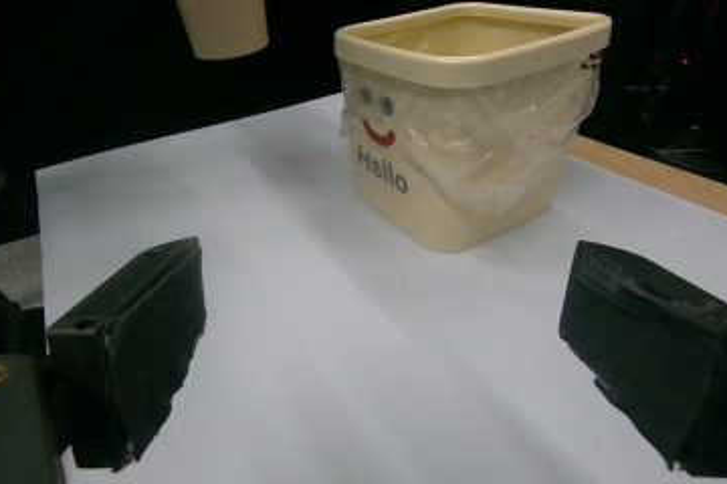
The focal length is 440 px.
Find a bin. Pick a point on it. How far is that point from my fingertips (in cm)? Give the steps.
Where the fingertips would meet: pixel (373, 267), depth ≈ 11.2 cm
Bin: pixel (471, 75), depth ≈ 26.0 cm
Forward = object depth − fingertip depth = 26.0 − 11.2 = 14.8 cm
Right of the fingertips ≈ 7.0 cm
Down from the fingertips ≈ -10.5 cm
Total distance = √(forward² + right² + down²) = √(14.8² + 7.0² + (-10.5)²) = 19.4 cm
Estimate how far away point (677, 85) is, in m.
1.586
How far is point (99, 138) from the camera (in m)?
0.752
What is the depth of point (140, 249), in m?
0.382
